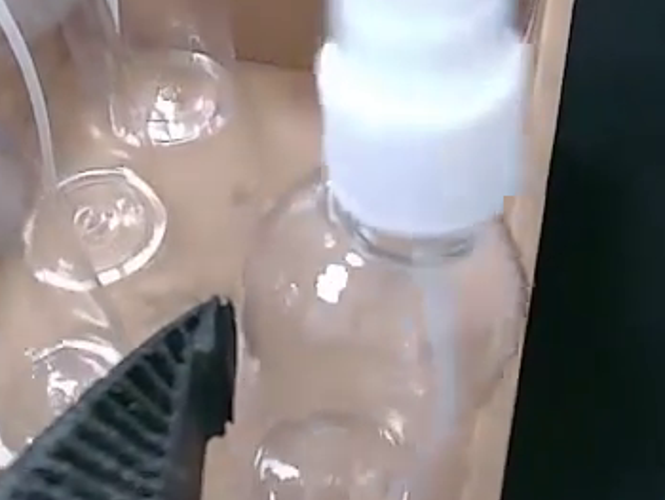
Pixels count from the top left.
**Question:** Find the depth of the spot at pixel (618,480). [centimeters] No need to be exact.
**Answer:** Its depth is about 19 cm.

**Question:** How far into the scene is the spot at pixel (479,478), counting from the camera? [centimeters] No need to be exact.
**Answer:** About 14 cm from the camera.

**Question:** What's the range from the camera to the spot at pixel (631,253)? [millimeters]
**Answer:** I'd say 223 mm.

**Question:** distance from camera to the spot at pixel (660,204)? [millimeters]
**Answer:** 230 mm from the camera.

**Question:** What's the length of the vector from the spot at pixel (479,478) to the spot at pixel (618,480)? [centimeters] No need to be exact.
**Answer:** That's roughly 6 cm.

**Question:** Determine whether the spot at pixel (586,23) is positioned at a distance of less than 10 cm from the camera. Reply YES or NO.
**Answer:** NO

